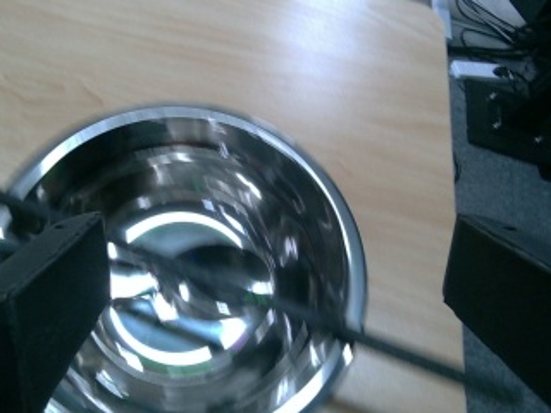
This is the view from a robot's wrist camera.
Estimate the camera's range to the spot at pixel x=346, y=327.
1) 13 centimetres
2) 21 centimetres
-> 1
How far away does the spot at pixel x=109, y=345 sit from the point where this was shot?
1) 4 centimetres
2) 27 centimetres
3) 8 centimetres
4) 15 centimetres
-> 4
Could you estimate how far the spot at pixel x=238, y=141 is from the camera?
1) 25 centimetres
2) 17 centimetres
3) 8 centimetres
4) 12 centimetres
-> 2
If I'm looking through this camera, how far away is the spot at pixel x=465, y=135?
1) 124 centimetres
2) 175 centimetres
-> 1
